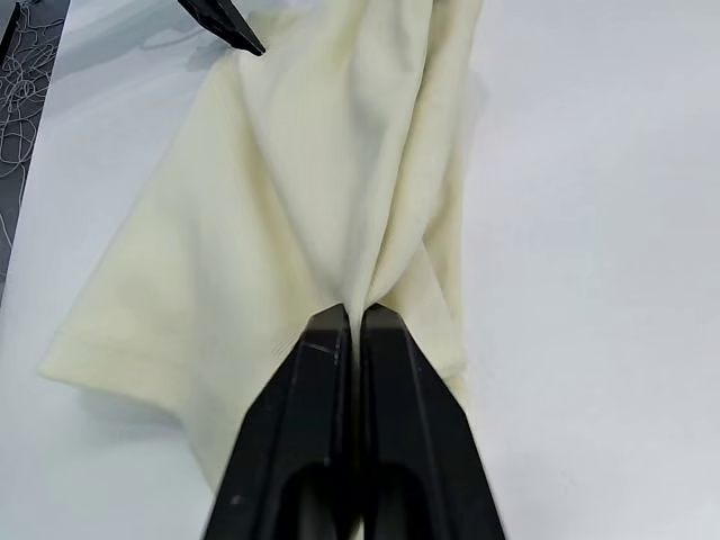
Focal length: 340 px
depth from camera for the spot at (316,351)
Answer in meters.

0.070

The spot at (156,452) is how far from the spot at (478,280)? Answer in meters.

0.134

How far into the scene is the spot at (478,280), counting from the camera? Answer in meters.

0.124

